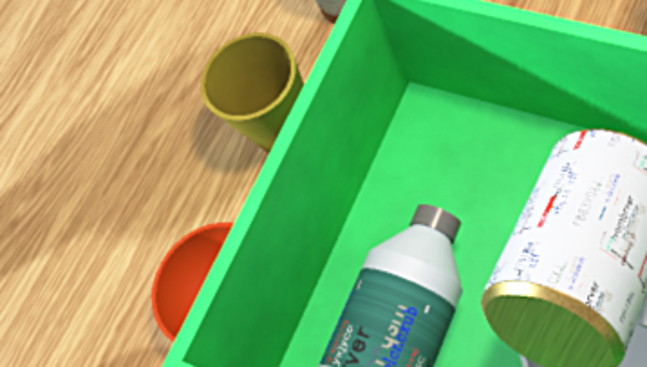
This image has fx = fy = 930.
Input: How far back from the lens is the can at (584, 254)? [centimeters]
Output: 43.7 centimeters.
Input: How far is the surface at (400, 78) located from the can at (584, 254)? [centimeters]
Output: 24.9 centimeters.
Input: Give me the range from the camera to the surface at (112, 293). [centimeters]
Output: 67.5 centimeters.
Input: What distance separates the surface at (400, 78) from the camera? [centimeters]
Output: 65.1 centimeters.
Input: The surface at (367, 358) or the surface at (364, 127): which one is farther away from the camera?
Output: The surface at (364, 127).
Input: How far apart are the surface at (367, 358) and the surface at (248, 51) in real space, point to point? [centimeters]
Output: 23.5 centimeters.
